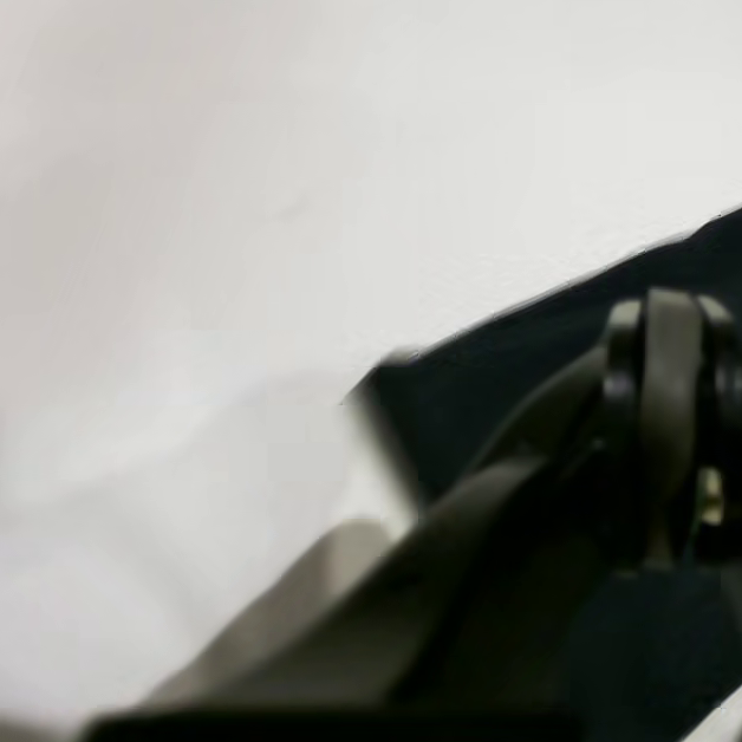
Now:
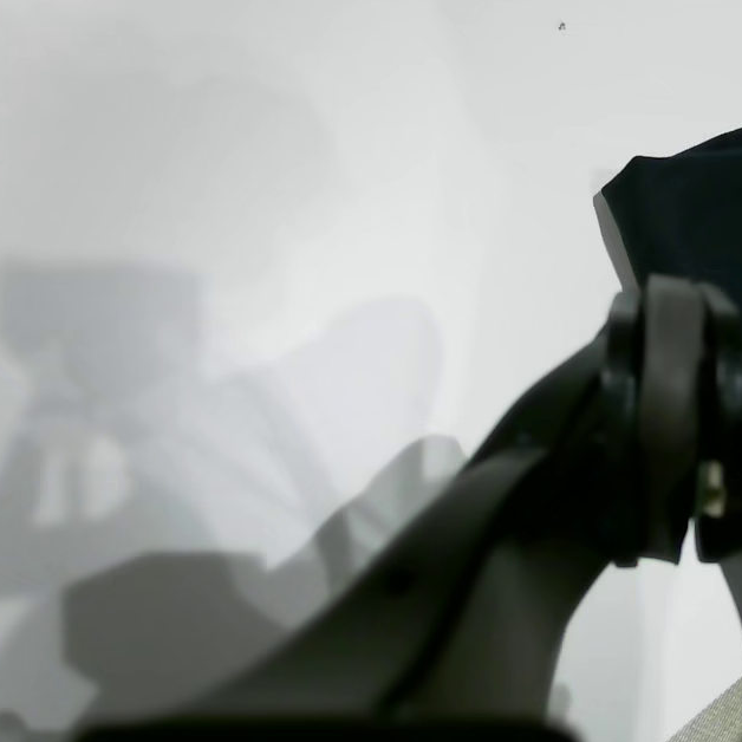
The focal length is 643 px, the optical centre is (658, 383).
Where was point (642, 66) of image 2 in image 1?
[401, 248]
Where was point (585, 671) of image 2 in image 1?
out of view
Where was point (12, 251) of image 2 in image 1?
out of view
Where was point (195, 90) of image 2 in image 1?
out of view
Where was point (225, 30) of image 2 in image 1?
out of view
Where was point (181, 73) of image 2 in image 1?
out of view
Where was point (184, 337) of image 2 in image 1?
out of view
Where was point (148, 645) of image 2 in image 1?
out of view
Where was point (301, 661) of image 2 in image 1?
on the gripper
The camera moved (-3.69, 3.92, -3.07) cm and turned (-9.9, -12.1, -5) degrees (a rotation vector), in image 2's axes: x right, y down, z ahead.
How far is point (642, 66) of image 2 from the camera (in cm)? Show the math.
In image 1: (401, 248)
Lens distortion: small
With the camera's turn undone = (401, 248) rotated by (9.9, 12.1, 5) degrees = (556, 121)
Shift in x = 556 - 642 = -86 px
Pixels from centre = 556 - 658 = -102 px
Depth = (focal length × move right - pixels from centre × move ahead) / shift = (643 × (-3.69) - (-102) × (-3.07)) / (-86) = (-2372.67 - 313.14) / (-86) = -2685.81 / (-86) = 31.2 cm
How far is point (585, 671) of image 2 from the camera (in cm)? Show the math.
In image 1: out of view, so can't triangulate
Depth by eye ≈ 26.7 cm
